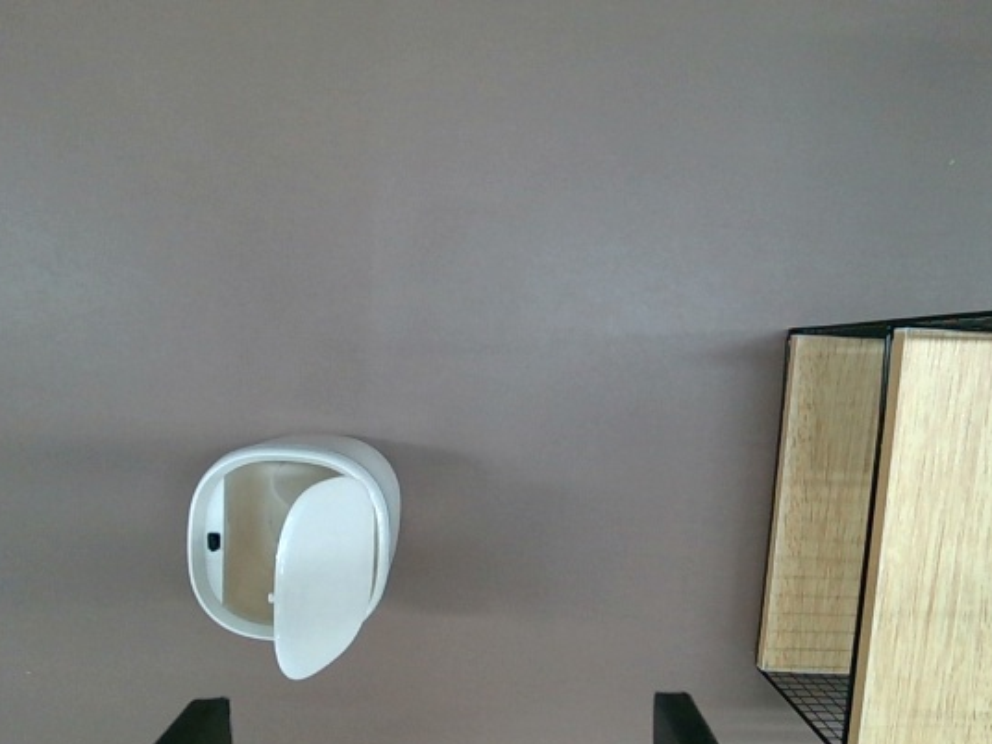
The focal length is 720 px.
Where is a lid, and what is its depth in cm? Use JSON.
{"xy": [324, 569], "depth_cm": 45.6}
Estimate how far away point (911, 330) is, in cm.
43.4
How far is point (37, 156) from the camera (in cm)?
57.0
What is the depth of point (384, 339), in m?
0.59
